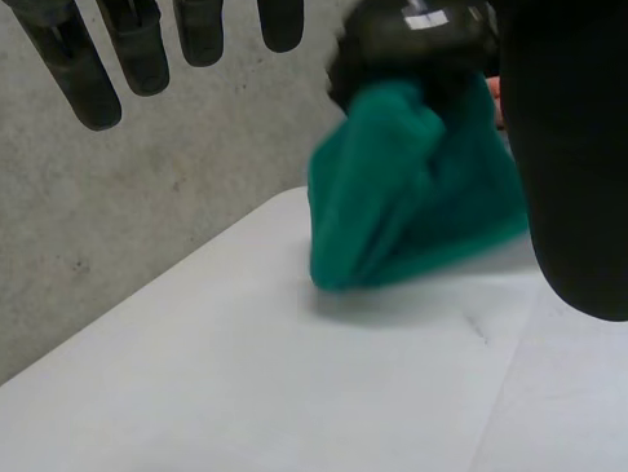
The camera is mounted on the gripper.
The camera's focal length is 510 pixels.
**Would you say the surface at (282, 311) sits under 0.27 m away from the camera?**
no

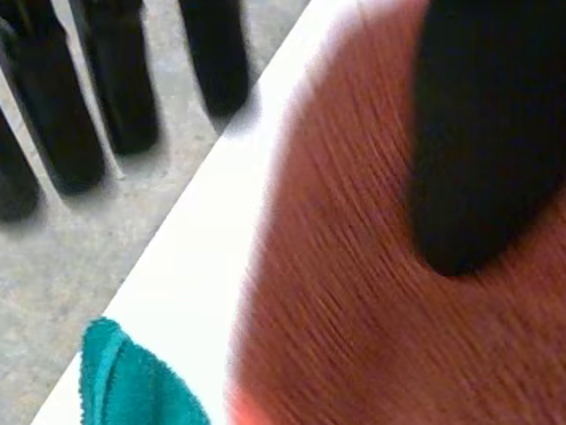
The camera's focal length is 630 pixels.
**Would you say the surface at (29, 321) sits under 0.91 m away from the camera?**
yes

